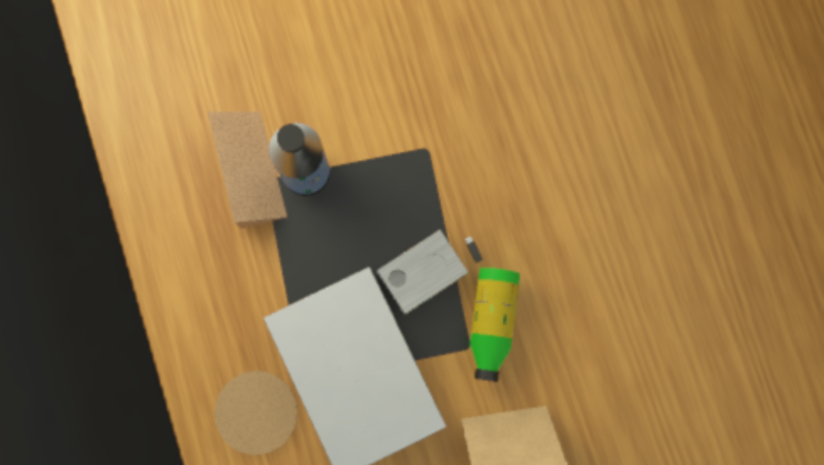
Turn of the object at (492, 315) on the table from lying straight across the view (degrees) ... 82°
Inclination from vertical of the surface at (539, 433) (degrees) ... 39°
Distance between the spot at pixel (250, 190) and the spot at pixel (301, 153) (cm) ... 15 cm
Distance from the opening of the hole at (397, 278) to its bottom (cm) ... 2 cm
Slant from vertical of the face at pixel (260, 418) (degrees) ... 90°
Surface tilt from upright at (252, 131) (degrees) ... 48°
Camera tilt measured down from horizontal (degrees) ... 82°
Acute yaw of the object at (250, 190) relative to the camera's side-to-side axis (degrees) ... 75°
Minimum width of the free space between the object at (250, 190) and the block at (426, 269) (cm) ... 14 cm
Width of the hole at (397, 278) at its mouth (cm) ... 2 cm
